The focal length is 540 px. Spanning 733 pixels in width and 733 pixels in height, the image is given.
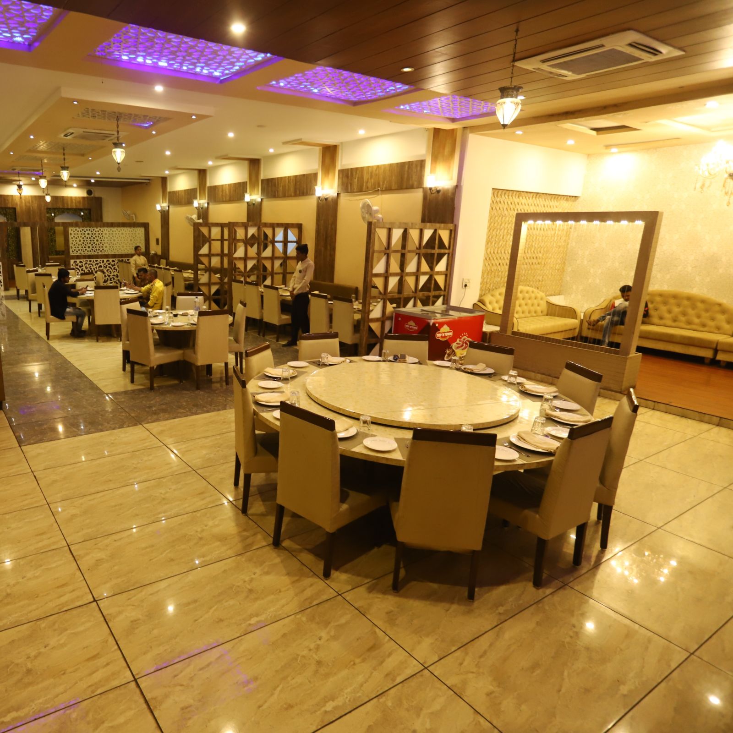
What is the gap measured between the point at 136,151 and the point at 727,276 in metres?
11.3

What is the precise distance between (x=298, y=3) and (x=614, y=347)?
509 cm

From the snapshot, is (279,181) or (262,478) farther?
(279,181)

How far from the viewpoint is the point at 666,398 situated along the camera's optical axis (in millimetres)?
6250

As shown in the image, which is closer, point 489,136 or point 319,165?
point 489,136

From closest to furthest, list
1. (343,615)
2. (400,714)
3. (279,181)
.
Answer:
(400,714) < (343,615) < (279,181)

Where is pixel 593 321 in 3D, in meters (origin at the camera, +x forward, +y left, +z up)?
(7.75, -3.24, 0.64)

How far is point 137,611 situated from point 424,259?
6059 millimetres

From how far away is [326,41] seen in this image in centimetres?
380

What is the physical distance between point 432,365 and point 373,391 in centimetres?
113

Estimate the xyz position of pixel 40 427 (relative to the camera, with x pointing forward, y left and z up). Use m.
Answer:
(4.73, 2.85, -0.53)

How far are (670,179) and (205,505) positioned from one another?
27.9 feet

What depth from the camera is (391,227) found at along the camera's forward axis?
690 cm

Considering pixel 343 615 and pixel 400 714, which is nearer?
pixel 400 714

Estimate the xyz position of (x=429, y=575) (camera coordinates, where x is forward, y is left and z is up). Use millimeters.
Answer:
(2961, -346, -1139)

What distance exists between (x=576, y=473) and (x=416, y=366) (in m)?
1.97

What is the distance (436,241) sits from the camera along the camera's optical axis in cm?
758

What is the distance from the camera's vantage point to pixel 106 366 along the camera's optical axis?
272 inches

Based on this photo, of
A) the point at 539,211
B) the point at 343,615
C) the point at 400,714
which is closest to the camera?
the point at 400,714

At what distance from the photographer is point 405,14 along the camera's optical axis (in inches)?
131

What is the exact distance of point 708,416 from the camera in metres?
5.77

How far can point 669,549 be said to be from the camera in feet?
11.0

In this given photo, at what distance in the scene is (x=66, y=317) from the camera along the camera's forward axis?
859 cm
